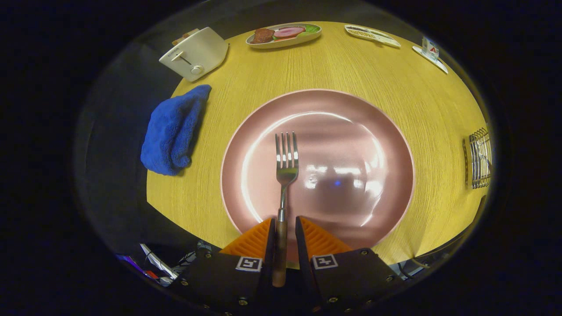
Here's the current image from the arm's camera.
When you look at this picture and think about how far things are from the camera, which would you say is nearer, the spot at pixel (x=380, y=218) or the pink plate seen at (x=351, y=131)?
The spot at pixel (x=380, y=218).
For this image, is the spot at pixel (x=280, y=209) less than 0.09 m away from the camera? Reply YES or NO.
NO.
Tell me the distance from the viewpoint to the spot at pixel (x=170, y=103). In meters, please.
0.155 m.
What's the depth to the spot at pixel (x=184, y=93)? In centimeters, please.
26.7 cm.
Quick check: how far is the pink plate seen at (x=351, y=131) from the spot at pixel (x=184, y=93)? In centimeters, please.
40.1 cm.
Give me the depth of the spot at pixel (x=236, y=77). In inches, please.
8.4 in.
